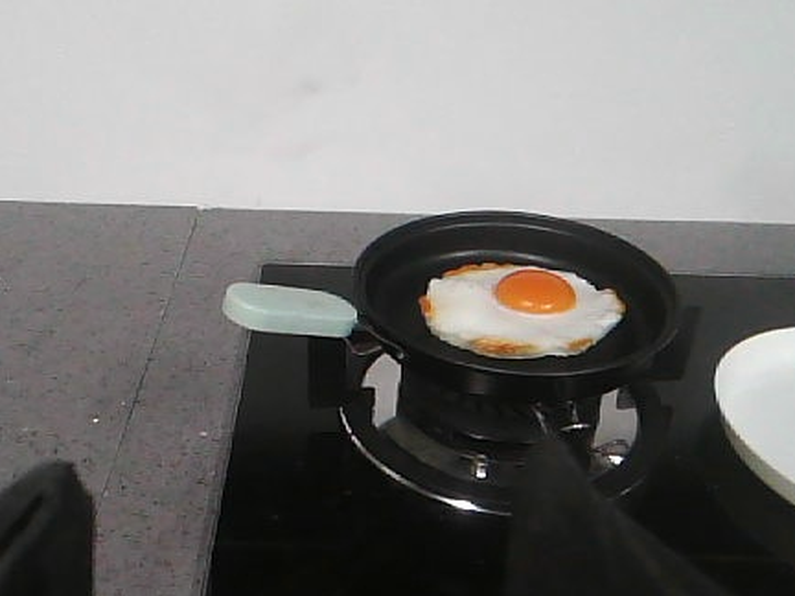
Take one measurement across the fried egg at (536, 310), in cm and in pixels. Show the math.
Actual span ≈ 10.5 cm
Edges: (422, 310), (624, 310)
Span in pixels = 624 - 422 = 202 px
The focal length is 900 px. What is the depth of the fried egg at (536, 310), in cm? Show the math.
Depth = focal length × actual span / span in pixels = 900 × 10.5 / 202 = 46.8 cm
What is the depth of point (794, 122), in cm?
69.0
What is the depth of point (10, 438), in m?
0.497
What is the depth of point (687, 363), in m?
0.560
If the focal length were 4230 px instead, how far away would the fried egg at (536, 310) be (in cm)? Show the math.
Depth = focal length × actual span / span in pixels = 4230 × 10.5 / 202 = 219.9 cm
